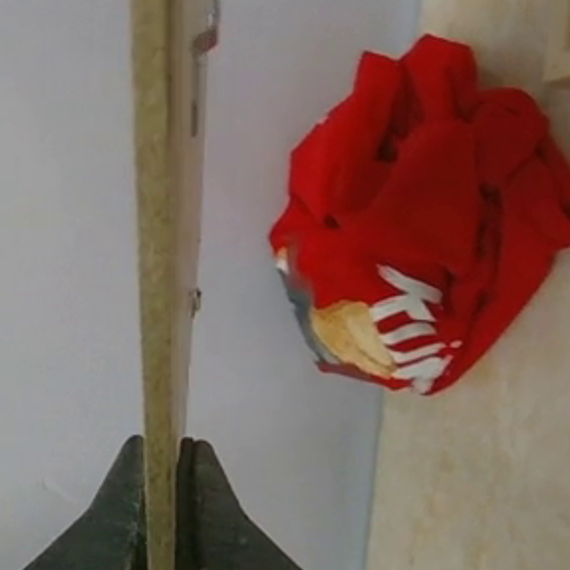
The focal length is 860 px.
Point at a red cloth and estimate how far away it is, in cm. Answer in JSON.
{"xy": [433, 185], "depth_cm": 48.7}
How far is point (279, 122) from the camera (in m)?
0.659
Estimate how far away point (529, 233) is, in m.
0.487
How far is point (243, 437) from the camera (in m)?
0.683
